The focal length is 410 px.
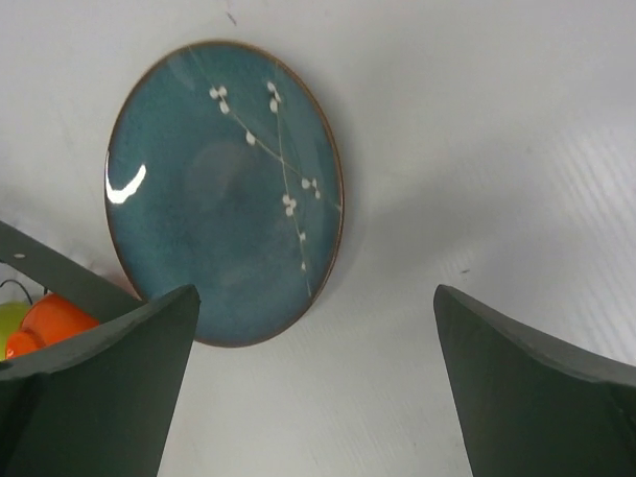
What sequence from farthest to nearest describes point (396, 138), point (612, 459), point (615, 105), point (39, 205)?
1. point (39, 205)
2. point (396, 138)
3. point (615, 105)
4. point (612, 459)

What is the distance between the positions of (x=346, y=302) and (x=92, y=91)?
305 mm

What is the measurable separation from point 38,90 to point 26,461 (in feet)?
1.503

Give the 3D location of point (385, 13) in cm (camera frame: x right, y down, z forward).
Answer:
(4.1, -13.7, 24.9)

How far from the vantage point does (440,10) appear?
0.769 ft

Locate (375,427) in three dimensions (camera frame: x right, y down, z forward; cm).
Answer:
(4.0, 13.1, 27.8)

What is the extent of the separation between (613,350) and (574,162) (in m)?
0.101

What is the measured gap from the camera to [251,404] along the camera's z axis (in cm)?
32.6

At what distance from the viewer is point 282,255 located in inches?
11.23

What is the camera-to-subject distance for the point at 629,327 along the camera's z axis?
20.7cm

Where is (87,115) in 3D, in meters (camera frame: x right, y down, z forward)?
(-0.216, -0.115, 0.381)

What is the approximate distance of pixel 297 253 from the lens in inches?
10.96

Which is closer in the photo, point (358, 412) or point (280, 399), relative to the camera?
point (358, 412)

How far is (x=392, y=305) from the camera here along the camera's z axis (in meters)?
0.264

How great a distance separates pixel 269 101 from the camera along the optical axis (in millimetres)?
266

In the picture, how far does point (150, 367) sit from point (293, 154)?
0.194 m

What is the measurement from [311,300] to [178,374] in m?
0.146

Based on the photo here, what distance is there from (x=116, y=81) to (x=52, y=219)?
0.548 ft

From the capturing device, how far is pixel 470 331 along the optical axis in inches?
4.54

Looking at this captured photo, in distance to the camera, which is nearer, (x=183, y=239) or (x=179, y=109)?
(x=179, y=109)

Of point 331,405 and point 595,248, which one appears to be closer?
point 595,248

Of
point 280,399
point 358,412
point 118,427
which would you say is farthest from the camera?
point 280,399

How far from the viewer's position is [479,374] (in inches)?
4.24
